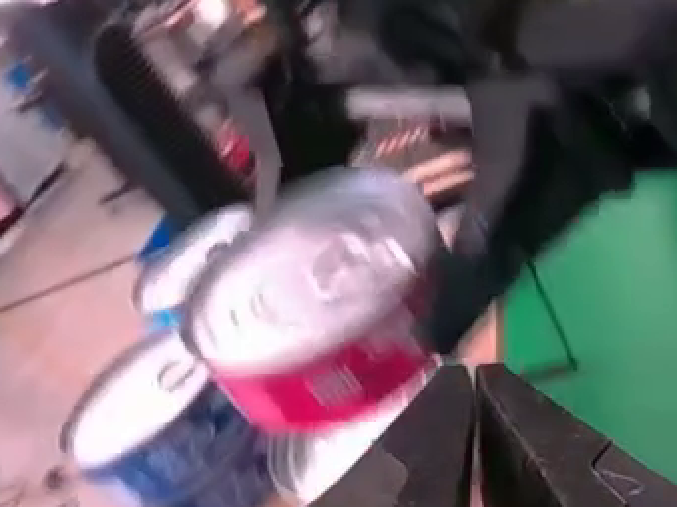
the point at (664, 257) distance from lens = 47.4 cm
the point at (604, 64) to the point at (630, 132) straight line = 3.4 cm
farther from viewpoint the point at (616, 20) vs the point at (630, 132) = the point at (630, 132)
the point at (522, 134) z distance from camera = 17.0 cm
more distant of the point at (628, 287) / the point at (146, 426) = the point at (628, 287)
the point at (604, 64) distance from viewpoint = 15.3 cm
